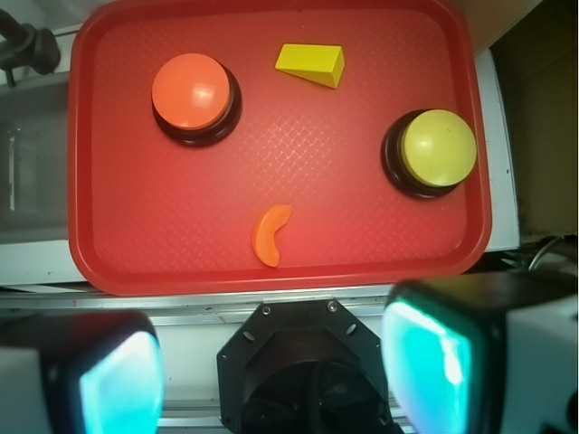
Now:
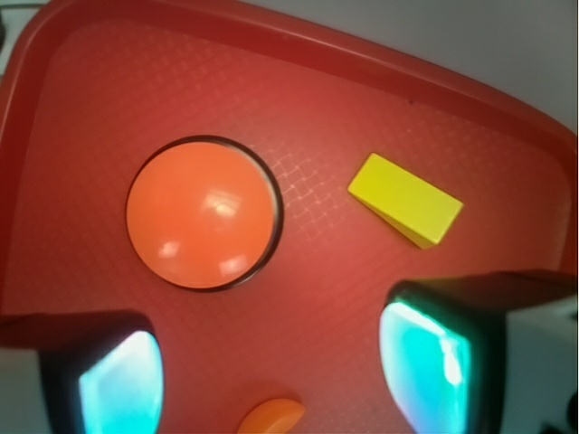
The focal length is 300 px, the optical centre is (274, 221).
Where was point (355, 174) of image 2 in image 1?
[277, 58]
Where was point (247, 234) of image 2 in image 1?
[217, 92]
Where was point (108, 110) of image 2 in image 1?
[131, 69]
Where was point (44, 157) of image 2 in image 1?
[103, 103]
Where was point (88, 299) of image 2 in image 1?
[143, 172]
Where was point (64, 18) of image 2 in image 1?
[95, 31]
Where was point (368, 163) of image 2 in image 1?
[283, 49]
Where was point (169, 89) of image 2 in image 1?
[161, 48]
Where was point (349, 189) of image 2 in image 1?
[276, 67]
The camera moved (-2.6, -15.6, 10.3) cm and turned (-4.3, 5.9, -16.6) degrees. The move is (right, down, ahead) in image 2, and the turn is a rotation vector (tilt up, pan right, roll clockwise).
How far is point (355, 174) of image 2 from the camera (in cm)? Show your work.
Match in image 1: (277, 58)
Lens distortion: small
Corrected for the turn = (277, 58) rotated by (4.3, -5.9, 16.6) degrees = (298, 32)
Shift in y = 32 - 174 = -142 px
Pixels from centre = 32 - 221 = -189 px
Depth = (focal length * move down - pixels from centre * move ahead) / shift = (300 * (-15.6) - (-189) * 10.3) / (-142) = (-4680 - (-1946.7)) / (-142) = -2733.3 / (-142) = 19.2 cm
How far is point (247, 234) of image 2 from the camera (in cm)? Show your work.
Match in image 1: (217, 92)
Lens distortion: small
Corrected for the turn = (217, 92) rotated by (4.3, -5.9, 16.6) degrees = (227, 46)
Shift in y = 46 - 234 = -188 px
Pixels from centre = 46 - 221 = -175 px
Depth = (focal length * move down - pixels from centre * move ahead) / shift = (300 * (-15.6) - (-175) * 10.3) / (-188) = (-4680 - (-1802.5)) / (-188) = -2877.5 / (-188) = 15.3 cm
